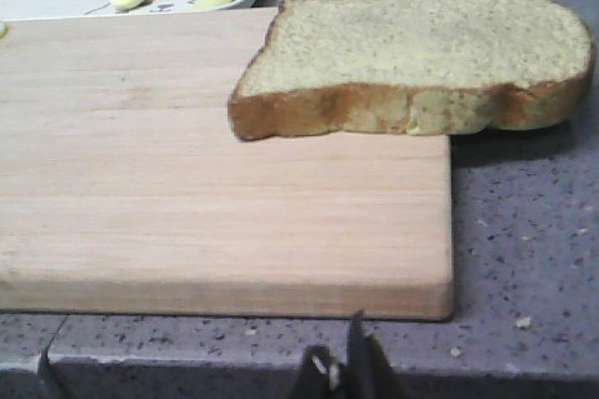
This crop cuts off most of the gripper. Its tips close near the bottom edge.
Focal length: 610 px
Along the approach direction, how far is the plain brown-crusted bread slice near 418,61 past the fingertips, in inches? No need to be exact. Roughly 6 inches ahead of the tips.
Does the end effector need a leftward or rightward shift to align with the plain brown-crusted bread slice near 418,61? For the plain brown-crusted bread slice near 418,61, it's right.
